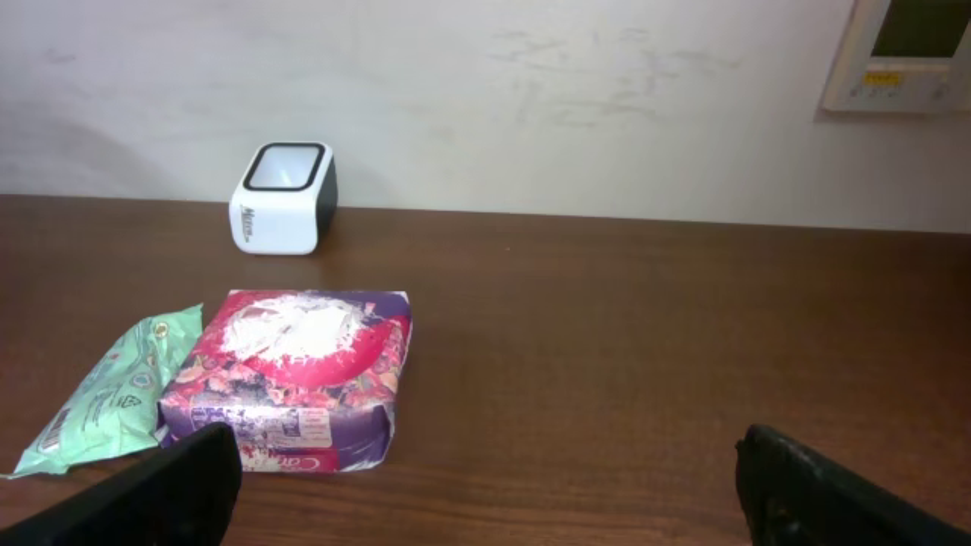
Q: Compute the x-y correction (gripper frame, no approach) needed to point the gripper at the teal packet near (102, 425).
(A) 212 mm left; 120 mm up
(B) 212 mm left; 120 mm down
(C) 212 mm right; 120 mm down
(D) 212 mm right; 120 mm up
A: B
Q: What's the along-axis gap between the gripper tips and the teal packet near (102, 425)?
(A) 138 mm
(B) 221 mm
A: A
